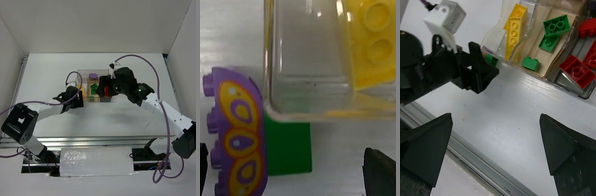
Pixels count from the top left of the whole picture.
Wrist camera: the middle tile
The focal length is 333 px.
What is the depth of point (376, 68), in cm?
15.4
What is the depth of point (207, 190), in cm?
17.0
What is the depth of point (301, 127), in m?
0.139
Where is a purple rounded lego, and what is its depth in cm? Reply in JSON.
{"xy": [238, 139], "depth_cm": 13.6}
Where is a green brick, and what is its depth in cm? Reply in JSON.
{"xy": [289, 149], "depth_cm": 14.0}
